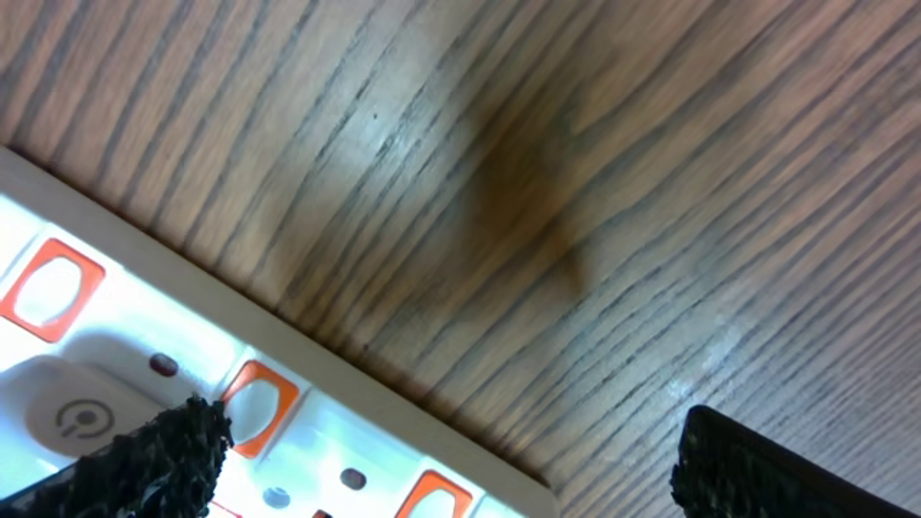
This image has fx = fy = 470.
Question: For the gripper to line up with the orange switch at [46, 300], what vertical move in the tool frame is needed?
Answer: 1.7 cm up.

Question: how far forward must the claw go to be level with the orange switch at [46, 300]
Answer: Roughly 2.1 cm.

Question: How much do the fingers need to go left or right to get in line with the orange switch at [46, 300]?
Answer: 9.5 cm to the left.

